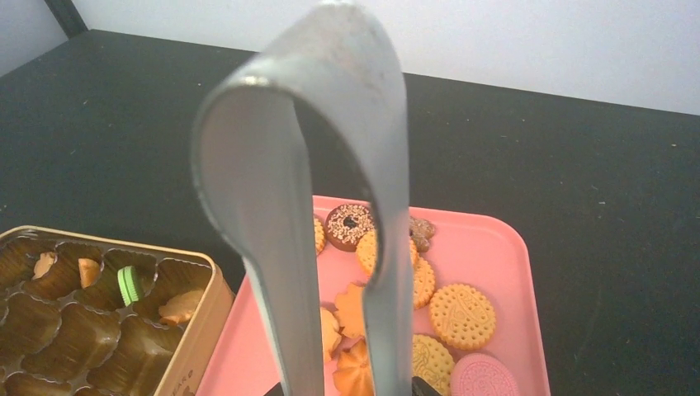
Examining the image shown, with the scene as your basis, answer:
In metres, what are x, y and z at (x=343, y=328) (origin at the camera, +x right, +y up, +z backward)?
(-0.002, -0.091, -0.249)

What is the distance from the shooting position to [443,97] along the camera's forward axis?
45.4 centimetres

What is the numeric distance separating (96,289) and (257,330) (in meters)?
0.115

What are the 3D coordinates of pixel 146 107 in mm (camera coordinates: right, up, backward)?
(-263, 121, -469)

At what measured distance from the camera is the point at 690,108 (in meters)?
0.433

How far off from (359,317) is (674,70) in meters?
0.464

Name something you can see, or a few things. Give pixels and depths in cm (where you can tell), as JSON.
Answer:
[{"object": "pink cookie", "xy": [483, 376], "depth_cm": 22.5}, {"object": "dark sprinkled ring", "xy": [351, 225]}, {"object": "green cookie", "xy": [128, 285], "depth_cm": 24.2}]

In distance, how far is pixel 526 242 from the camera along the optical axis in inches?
12.01

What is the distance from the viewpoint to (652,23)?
384 millimetres

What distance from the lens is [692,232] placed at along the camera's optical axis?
30.5 centimetres

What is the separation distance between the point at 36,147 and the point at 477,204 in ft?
1.662

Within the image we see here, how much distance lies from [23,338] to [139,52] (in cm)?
49.1

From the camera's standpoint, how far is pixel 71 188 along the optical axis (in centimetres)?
37.4

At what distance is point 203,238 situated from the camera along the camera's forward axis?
1.060 feet

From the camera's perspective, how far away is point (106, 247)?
255 millimetres

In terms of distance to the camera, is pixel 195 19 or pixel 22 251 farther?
pixel 195 19

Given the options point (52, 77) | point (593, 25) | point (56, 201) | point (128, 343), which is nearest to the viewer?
point (128, 343)

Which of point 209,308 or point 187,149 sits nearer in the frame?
point 209,308
